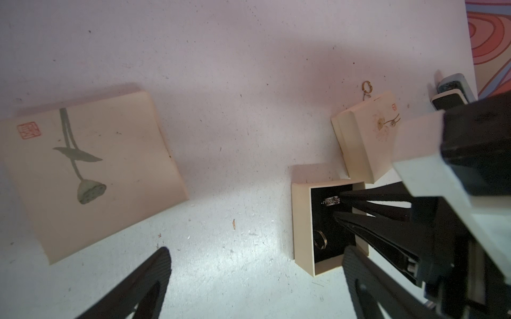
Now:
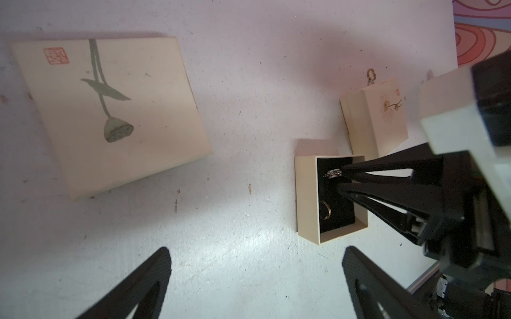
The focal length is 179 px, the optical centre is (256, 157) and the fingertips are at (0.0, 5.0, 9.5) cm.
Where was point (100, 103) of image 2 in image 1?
[72, 168]
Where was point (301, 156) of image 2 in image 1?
[289, 184]
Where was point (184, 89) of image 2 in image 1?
[156, 140]
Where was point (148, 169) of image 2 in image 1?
[124, 223]
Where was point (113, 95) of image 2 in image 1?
[84, 158]
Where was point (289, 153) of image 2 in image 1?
[275, 182]
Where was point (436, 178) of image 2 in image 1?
[432, 217]
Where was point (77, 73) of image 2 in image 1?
[49, 143]
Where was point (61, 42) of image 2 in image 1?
[33, 116]
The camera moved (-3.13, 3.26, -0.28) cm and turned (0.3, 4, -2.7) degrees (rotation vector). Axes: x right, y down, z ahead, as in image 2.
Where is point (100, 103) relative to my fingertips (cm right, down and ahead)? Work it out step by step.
Match in image 1: (72, 168)
Lens distortion: small
Without the rotation = (72, 168) rotated by (-0.3, -4, 2.7) degrees = (44, 160)
Parallax in y = 160 - 103 = 57 px
Pixels from centre = 160 - 157 = 3 px
Depth = (focal length * move down - pixels from centre * move ahead) / parallax = (179 * 3.26 - 3 * (-0.28)) / 57 = (583.54 - (-0.84)) / 57 = 584.38 / 57 = 10.3 cm
Right of the camera: about -9.0 cm
Down from the camera: about -2.9 cm
From the fingertips = (right, down, depth) - fingertips = (-9.0, -2.9, 10.3) - (0.0, 5.0, 9.5) = (-9.0, -7.9, 0.8) cm
Between the fingers? no
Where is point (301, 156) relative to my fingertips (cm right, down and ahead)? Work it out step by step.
Match in image 1: (289, 184)
Lens distortion: small
Without the rotation = (289, 184) rotated by (-0.3, -4, 2.7) degrees = (275, 186)
Parallax in y = 186 - 156 = 30 px
Pixels from centre = 186 - 157 = 29 px
Depth = (focal length * move down - pixels from centre * move ahead) / parallax = (179 * 3.26 - 29 * (-0.28)) / 30 = (583.54 - (-8.12)) / 30 = 591.66 / 30 = 19.7 cm
Right of the camera = (x - centre x) * depth / focal length = (301 - 256) * 19.7 / 179 = 5.0 cm
Down from the camera = (y - centre y) * depth / focal length = (156 - 157) * 19.7 / 179 = -0.1 cm
From the fingertips = (right, down, depth) - fingertips = (5.0, -0.1, 19.7) - (0.0, 5.0, 9.5) = (5.0, -5.1, 10.2) cm
Between the fingers? no
